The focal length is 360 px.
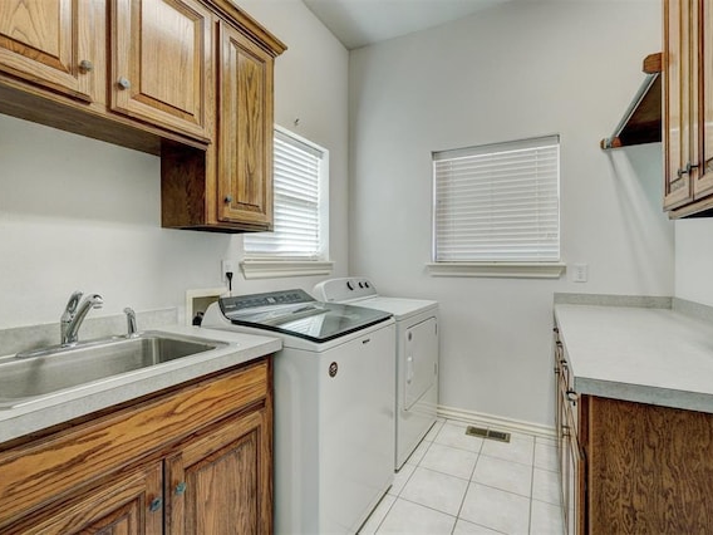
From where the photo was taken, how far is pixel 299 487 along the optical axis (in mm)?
1403

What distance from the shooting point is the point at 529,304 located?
2.45m

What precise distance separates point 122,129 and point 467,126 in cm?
222

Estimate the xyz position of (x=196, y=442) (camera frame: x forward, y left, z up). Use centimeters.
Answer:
(113, 50, -54)

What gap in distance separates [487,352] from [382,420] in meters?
1.13

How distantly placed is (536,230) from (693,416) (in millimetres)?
1801

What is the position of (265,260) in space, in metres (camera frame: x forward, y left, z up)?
(2.25, 0.56, 0.04)

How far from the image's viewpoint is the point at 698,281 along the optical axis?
1.78 m

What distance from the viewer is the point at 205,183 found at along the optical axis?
5.03ft

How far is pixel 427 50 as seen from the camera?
281 cm

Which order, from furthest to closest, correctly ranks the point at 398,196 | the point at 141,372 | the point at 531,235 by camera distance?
1. the point at 398,196
2. the point at 531,235
3. the point at 141,372

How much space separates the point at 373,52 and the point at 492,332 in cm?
250

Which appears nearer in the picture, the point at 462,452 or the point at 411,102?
the point at 462,452

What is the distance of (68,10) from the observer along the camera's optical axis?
1.06 m

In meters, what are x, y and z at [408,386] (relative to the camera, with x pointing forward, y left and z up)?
(2.15, -0.32, -0.71)

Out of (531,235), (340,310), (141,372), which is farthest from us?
(531,235)

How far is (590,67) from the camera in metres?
2.26

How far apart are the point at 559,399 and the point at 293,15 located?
292 centimetres

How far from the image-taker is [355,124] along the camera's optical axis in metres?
3.14

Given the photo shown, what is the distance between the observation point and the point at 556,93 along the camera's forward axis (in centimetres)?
236

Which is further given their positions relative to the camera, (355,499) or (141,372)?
(355,499)

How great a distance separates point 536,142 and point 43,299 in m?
2.81

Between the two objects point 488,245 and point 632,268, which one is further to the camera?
point 488,245
